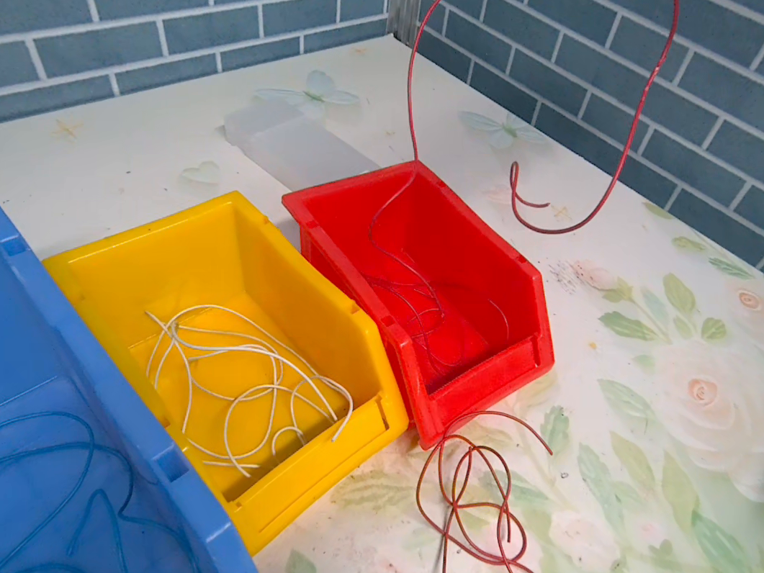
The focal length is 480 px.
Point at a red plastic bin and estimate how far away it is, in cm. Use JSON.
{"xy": [467, 337], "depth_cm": 37.7}
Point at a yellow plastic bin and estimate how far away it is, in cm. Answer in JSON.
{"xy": [213, 253], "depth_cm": 32.2}
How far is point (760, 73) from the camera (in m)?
0.479
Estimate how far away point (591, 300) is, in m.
0.434
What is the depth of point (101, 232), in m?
0.379
